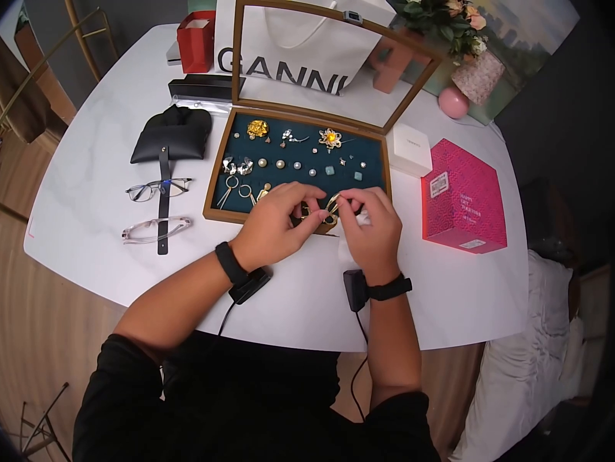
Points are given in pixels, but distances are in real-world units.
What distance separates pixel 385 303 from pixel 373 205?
160 mm

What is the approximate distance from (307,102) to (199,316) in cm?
51.4

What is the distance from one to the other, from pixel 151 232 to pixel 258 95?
389 millimetres

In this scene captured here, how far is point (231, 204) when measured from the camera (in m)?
0.40

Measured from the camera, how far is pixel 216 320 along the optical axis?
353mm

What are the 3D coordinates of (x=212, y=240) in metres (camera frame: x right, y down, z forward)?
(-0.163, 0.017, 0.386)

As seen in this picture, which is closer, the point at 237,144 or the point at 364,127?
the point at 237,144

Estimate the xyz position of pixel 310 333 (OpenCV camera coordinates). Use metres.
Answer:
(0.006, 0.177, 0.380)

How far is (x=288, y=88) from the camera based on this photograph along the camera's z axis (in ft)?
1.65

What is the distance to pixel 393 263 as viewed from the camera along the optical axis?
343 millimetres

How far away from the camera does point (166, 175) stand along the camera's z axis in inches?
14.98

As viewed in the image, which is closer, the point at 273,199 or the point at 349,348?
the point at 273,199

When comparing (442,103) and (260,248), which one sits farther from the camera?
(442,103)

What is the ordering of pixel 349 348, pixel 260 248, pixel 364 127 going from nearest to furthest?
1. pixel 260 248
2. pixel 349 348
3. pixel 364 127

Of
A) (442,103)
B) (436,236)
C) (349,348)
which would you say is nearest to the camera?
(349,348)

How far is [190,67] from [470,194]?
0.73m

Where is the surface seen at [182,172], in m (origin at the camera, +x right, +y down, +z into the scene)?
(-0.240, -0.111, 0.398)

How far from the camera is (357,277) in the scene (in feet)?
1.23

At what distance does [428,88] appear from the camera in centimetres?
62.8

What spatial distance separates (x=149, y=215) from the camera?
36.3cm

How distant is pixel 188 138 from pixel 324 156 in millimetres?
272

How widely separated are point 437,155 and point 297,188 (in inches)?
14.14

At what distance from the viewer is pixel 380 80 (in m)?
0.57
